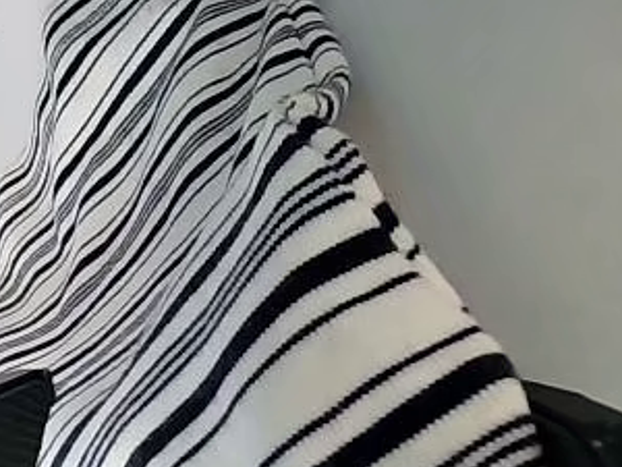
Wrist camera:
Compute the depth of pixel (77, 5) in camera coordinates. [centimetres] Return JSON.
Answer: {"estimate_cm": 24.6}
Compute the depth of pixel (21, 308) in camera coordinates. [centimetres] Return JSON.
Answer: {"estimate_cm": 21.7}
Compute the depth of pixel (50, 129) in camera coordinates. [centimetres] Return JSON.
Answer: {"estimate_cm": 24.1}
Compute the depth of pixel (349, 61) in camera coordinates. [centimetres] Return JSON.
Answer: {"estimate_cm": 17.2}
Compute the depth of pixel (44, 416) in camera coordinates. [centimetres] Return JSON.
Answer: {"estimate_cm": 8.6}
